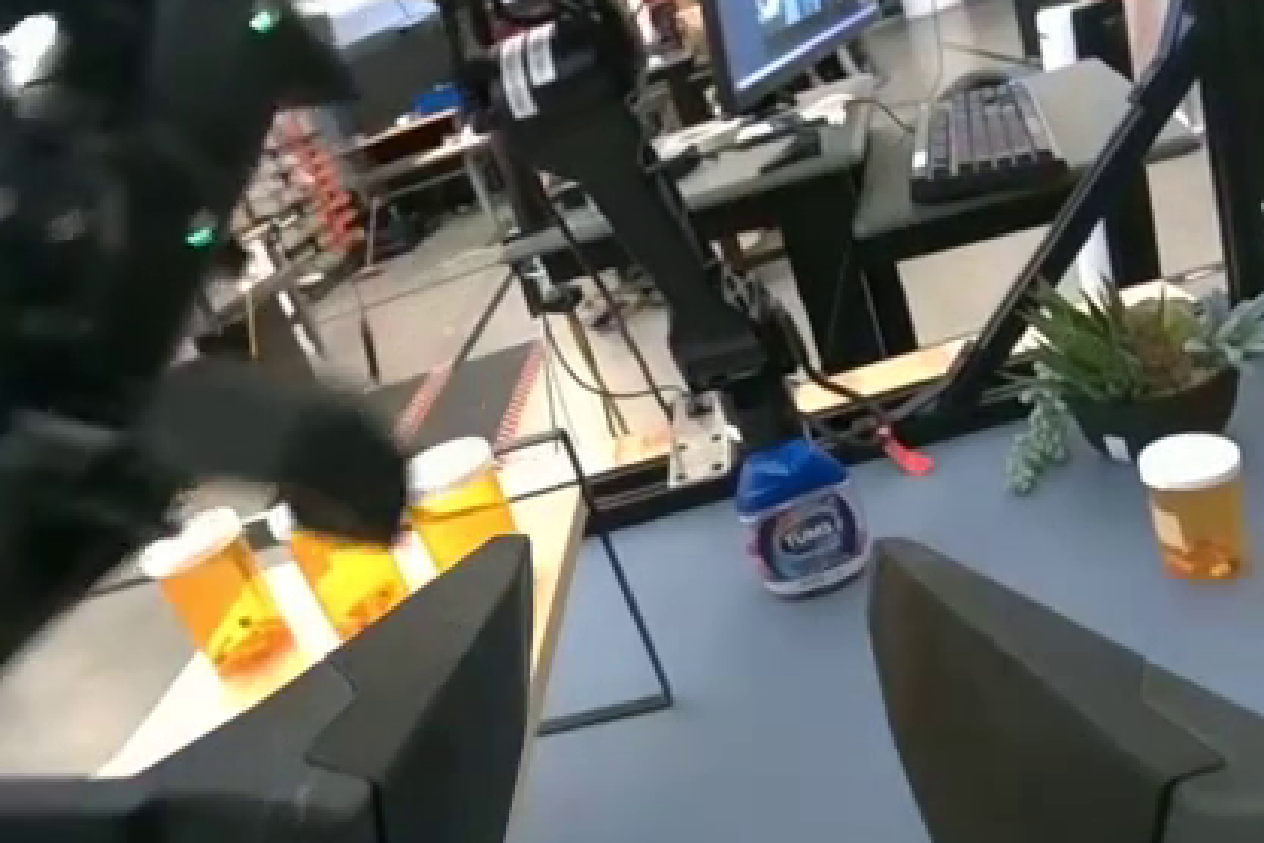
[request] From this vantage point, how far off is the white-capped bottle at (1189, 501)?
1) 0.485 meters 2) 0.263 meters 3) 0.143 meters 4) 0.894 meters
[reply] 1
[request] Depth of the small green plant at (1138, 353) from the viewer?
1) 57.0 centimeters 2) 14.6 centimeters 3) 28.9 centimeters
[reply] 1
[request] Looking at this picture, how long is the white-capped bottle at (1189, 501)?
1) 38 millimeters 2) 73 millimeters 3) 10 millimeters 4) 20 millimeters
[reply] 2
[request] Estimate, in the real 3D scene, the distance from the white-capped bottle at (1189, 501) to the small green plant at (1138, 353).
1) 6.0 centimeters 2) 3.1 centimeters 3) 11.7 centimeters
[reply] 3
